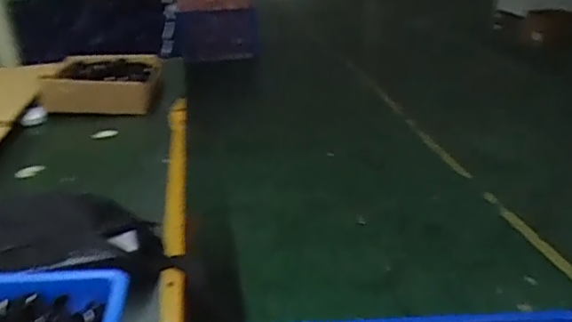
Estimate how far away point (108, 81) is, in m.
1.02
